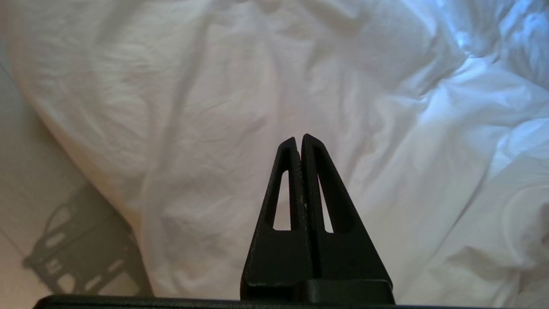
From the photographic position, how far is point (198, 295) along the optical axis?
11.13 inches

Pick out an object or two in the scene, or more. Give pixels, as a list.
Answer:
- duvet [257,86]
